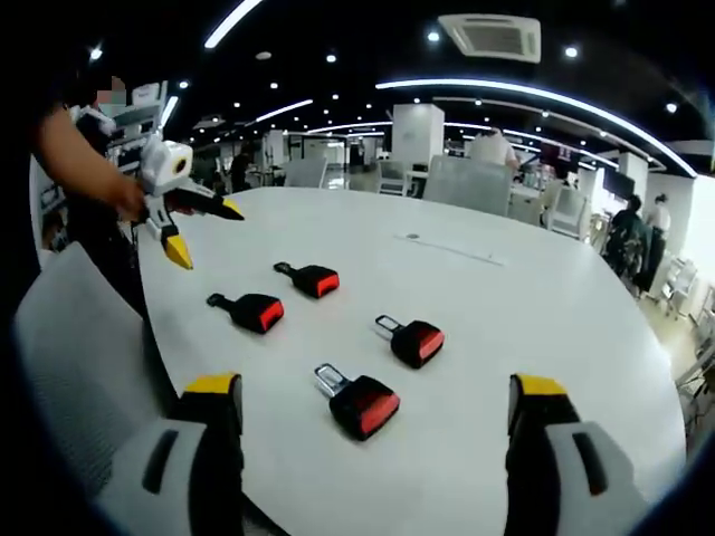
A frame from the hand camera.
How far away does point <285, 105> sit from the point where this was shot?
roughly 15.4 ft
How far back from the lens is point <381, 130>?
roughly 17.9 ft
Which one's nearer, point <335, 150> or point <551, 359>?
point <551, 359>
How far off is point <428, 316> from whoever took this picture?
roughly 1.1 ft
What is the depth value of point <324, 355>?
roughly 0.8 ft
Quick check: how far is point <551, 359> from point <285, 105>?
roughly 22.1 ft
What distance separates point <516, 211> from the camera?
roughly 8.1 ft
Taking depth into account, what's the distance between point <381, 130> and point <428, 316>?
roughly 21.2 ft
